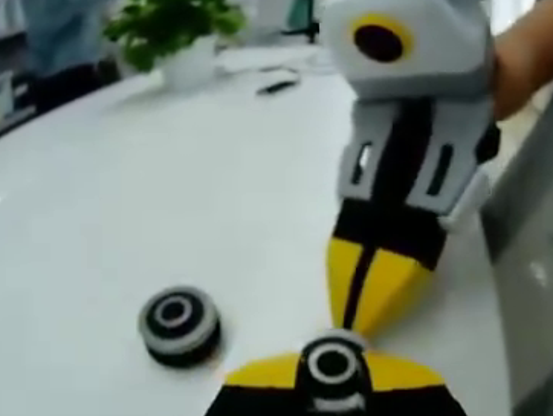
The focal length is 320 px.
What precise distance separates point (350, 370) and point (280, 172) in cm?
22.3

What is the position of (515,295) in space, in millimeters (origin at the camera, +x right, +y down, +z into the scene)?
(158, 62, 170)

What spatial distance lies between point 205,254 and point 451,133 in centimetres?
16.8

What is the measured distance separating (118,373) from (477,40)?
232mm

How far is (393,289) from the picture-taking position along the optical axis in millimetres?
126

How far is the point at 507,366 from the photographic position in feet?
0.38

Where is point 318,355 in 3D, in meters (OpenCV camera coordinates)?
(0.016, 0.061, 0.124)

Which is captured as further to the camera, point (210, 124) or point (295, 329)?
point (210, 124)

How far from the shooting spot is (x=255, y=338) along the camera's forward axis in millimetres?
156

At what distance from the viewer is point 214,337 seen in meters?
0.15

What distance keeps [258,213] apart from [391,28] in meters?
0.17

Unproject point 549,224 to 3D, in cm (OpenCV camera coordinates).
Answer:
(18.2, 1.2, 16.2)

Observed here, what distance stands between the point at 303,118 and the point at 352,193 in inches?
12.58

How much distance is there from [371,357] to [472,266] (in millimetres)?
116

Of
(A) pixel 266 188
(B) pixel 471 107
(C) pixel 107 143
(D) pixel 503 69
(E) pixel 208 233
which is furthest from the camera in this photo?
(C) pixel 107 143

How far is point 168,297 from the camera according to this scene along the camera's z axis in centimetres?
15.9

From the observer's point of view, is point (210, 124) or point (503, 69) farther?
point (210, 124)

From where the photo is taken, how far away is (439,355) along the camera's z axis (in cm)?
13.2

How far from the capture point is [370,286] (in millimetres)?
134

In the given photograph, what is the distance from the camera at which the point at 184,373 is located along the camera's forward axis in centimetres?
14.0

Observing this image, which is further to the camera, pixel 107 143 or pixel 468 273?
pixel 107 143

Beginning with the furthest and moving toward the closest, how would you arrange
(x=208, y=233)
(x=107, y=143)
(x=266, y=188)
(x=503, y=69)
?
1. (x=107, y=143)
2. (x=266, y=188)
3. (x=208, y=233)
4. (x=503, y=69)

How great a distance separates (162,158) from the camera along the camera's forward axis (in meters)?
0.38
